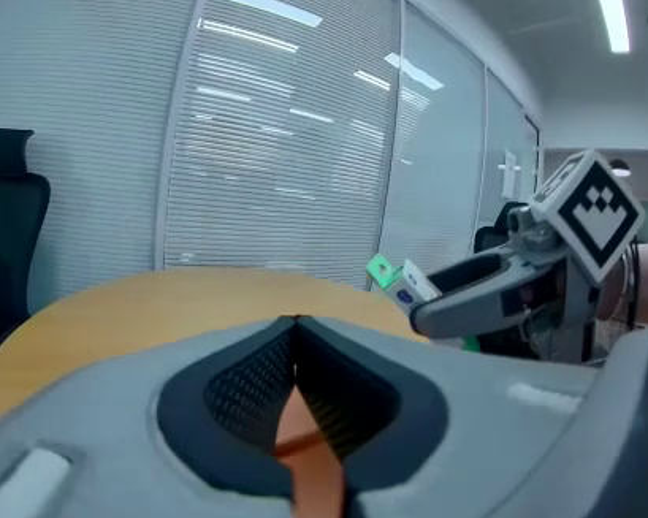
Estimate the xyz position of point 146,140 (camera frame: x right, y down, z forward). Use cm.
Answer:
(-65.7, -40.8, 66.3)

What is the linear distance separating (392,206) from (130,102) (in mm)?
1346

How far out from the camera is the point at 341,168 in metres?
1.088

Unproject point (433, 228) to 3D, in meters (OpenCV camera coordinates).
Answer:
(0.744, -0.182, 1.566)

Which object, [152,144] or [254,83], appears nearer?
[152,144]

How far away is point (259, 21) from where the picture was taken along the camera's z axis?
66.2cm

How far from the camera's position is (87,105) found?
0.500 meters

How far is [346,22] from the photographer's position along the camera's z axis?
832 mm

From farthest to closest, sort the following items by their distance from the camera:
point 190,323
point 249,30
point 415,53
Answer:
point 415,53
point 249,30
point 190,323

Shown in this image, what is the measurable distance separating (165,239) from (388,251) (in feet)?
3.772

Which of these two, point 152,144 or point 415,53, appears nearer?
point 152,144

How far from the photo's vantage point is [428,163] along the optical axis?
1.373 meters

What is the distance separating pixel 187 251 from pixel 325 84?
0.960 m

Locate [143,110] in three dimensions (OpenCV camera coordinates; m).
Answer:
(-0.667, -0.515, 0.614)

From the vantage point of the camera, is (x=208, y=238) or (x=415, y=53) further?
(x=415, y=53)

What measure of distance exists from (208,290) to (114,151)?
0.628 meters

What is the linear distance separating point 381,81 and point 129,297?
1438 mm

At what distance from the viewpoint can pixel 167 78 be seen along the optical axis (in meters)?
0.608

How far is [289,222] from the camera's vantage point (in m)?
1.045

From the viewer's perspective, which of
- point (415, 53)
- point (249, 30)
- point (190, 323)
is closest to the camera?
point (190, 323)

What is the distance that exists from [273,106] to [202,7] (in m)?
0.540

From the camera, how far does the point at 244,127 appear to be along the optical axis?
81.3cm

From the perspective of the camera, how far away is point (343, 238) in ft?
4.000
